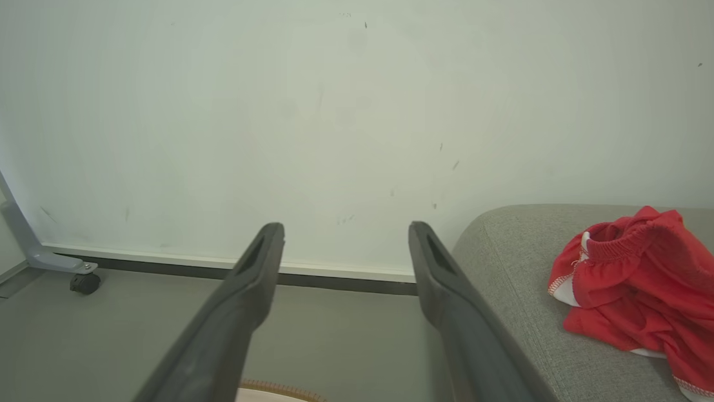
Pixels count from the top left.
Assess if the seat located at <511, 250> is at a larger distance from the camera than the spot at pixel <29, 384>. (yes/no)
No.
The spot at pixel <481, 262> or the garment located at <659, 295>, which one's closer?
The garment located at <659, 295>.
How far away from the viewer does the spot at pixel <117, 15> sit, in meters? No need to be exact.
0.58 m.
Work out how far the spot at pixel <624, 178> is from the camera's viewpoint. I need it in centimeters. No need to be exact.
57 cm.
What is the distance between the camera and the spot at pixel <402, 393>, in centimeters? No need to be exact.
54 cm.
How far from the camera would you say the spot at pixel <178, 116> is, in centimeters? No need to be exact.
65 cm.
